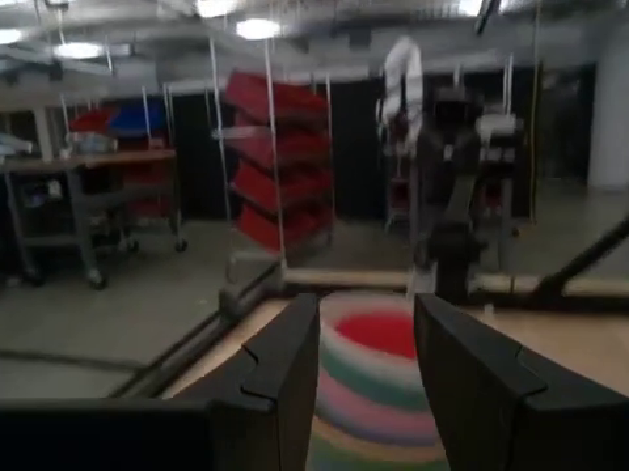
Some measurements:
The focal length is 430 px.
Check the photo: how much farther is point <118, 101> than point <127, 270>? 1.38 m
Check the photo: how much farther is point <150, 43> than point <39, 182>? 1.50 m
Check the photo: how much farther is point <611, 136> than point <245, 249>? 1.25 m
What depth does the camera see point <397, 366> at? 0.31 m
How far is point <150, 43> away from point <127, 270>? 2.92 m
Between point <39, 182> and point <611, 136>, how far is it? 5.87 m
